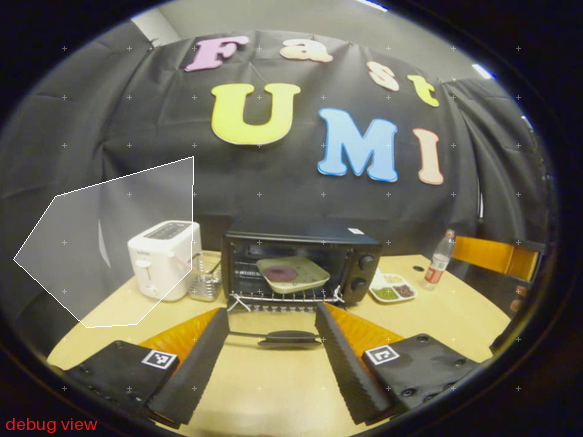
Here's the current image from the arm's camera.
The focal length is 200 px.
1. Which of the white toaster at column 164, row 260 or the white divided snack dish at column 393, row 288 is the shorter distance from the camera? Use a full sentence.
Comparing the white toaster at column 164, row 260 and the white divided snack dish at column 393, row 288, the smaller distance from the camera belongs to the white toaster.
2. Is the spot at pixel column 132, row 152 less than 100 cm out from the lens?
yep
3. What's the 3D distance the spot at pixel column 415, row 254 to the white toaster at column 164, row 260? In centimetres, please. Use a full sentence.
Taking depth into account, the spot at pixel column 415, row 254 and the white toaster at column 164, row 260 are 106.2 cm apart.
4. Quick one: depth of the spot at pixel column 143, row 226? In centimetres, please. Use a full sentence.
The depth at the spot at pixel column 143, row 226 is 65.0 cm.
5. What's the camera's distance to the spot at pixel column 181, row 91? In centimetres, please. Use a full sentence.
Along the camera's viewing axis, the spot at pixel column 181, row 91 is 55.8 cm out.
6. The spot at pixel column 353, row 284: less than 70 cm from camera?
yep
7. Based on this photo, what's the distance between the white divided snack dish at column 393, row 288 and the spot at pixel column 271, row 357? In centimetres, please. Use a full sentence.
The straight-line distance between the white divided snack dish at column 393, row 288 and the spot at pixel column 271, row 357 is 42.9 cm.
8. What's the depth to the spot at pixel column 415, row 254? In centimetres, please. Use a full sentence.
The z-distance from the camera to the spot at pixel column 415, row 254 is 85.5 cm.
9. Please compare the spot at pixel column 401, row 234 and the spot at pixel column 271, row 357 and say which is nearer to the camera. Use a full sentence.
From the camera's viewpoint, the closer of the spot at pixel column 401, row 234 and the spot at pixel column 271, row 357 is the spot at pixel column 271, row 357.
